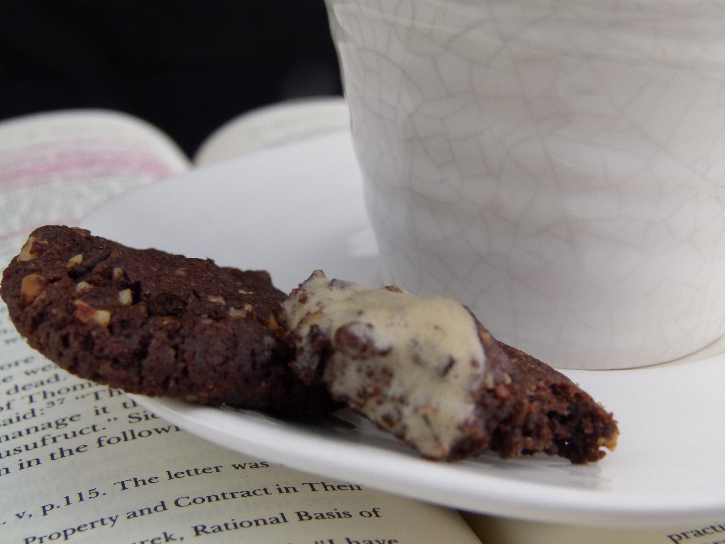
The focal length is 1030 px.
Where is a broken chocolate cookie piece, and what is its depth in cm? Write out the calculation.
Position in the image: (437, 375)
Edge pixels: (278, 311), (611, 447)
Apparent size = sqrt((611 - 278)^2 + (447 - 311)^2) = 360 px
Real size: about 6.0 cm
Distance = focal length * real size / apparent size = 1030 * 6.0 / 360 = 17.2 cm
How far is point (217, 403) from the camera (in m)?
0.175
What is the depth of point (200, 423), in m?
0.168
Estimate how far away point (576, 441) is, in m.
0.179
